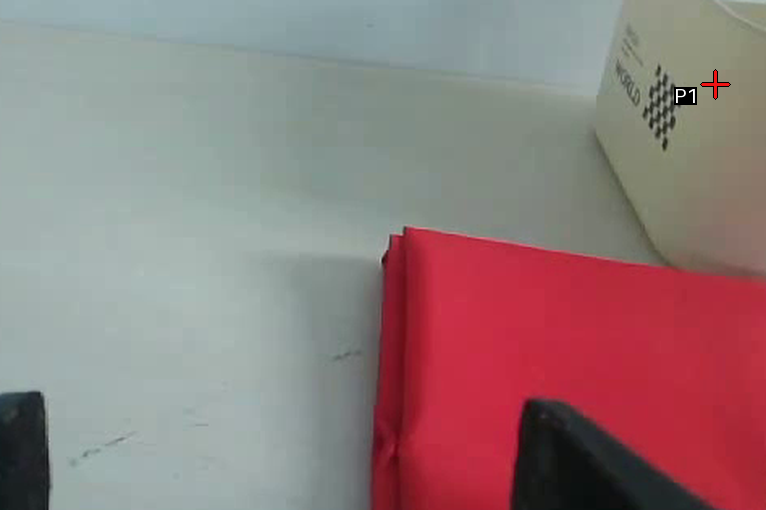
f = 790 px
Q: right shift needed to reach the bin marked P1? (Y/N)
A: Y.
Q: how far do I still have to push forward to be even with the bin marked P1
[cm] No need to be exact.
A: Roughly 30 centimetres.
